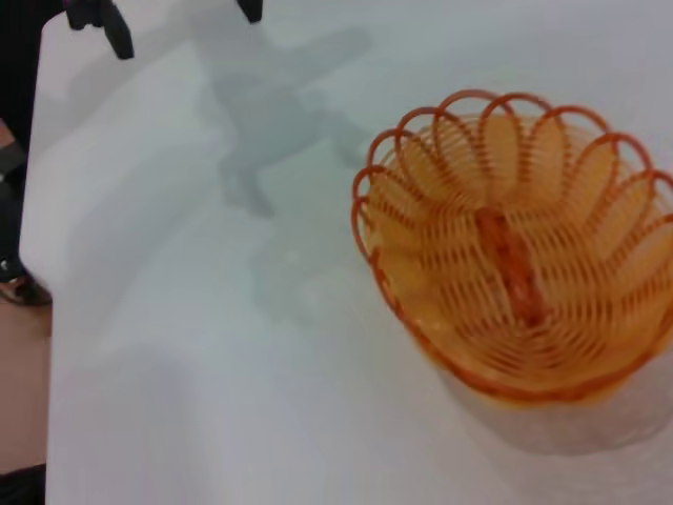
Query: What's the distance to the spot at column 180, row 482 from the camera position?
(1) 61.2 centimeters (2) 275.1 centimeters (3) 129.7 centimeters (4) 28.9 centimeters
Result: (4)
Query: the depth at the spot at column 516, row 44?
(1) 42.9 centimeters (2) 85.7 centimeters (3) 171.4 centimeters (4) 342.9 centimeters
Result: (1)
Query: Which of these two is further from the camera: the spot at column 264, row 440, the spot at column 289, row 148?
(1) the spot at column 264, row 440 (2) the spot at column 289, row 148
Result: (2)
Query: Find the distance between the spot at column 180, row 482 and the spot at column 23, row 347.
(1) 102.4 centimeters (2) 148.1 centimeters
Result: (1)
